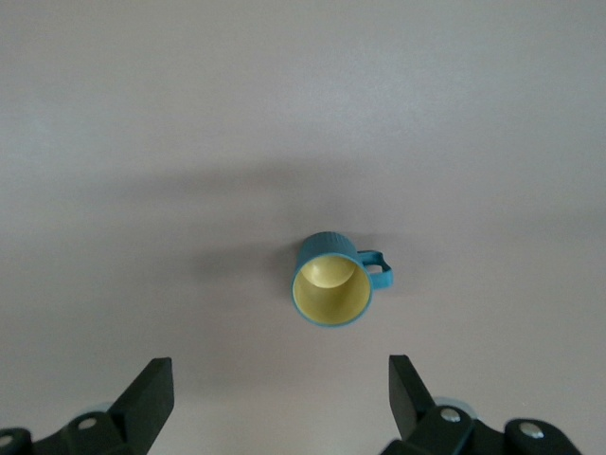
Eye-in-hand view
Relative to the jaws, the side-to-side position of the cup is 0.05 m right.
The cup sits 0.46 m from the camera.
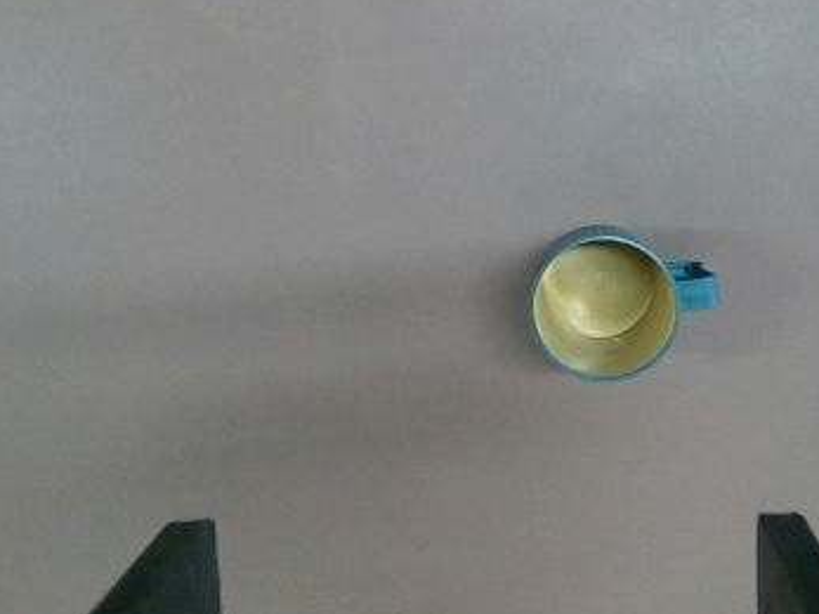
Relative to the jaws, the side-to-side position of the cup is 0.05 m right.
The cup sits 0.59 m from the camera.
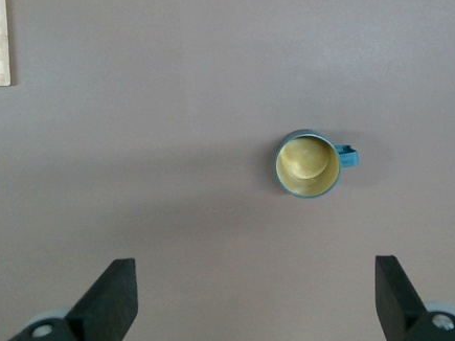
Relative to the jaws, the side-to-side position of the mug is 0.05 m right.
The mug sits 0.59 m from the camera.
